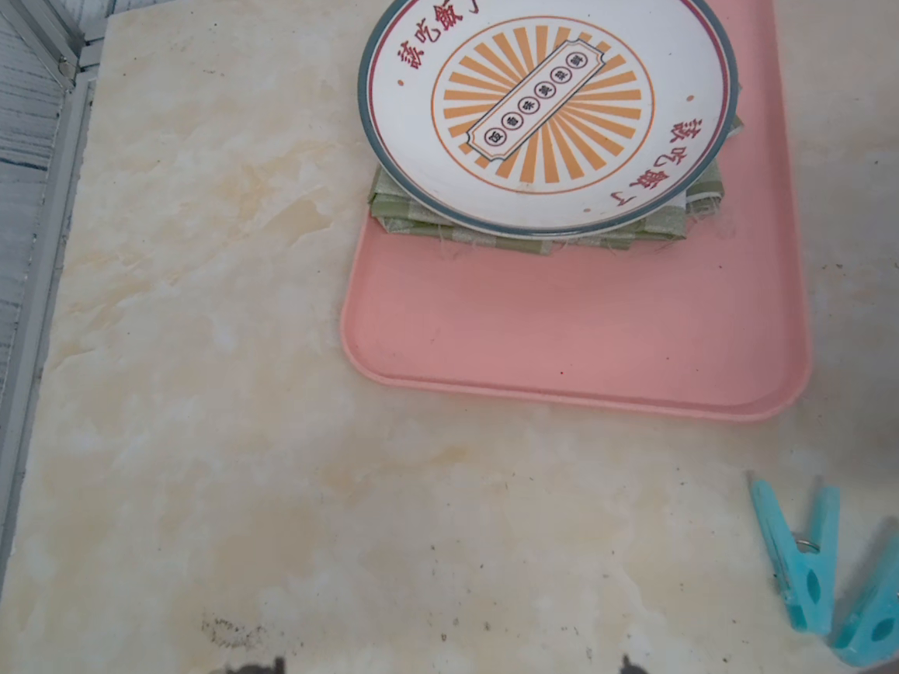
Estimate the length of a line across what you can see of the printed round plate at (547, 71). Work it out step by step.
True span ≈ 19.3 cm
Opposite edges: (359, 88), (736, 88)
Span in the image = 736 − 359 = 377 px
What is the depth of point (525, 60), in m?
0.302
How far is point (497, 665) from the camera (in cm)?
21.0
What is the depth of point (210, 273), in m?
0.301
